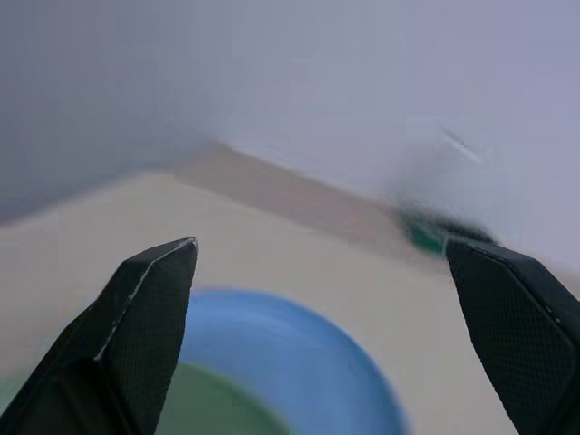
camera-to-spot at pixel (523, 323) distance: 6.8 cm
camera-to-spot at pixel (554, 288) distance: 6.7 cm
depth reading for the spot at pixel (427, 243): 50.3 cm
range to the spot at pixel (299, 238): 42.9 cm
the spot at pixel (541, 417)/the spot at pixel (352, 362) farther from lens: The spot at pixel (352, 362)
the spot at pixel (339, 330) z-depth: 26.9 cm
